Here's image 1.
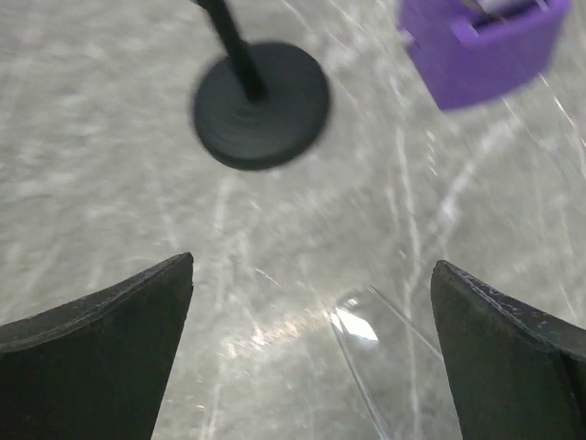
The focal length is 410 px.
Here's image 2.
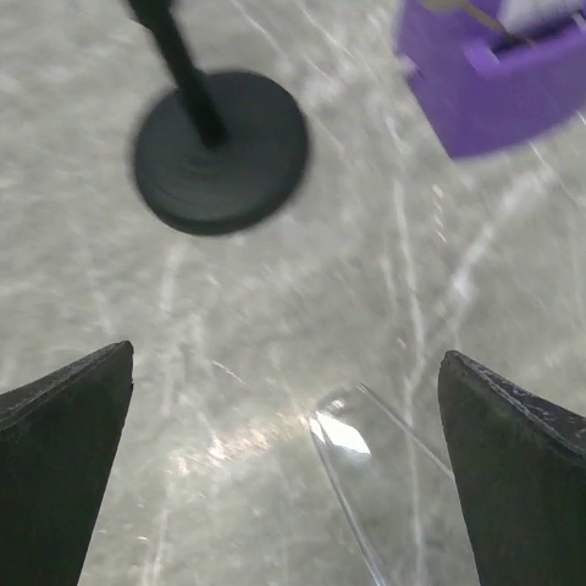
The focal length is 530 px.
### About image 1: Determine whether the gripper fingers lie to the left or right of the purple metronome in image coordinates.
left

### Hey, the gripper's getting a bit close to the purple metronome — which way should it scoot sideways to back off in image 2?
left

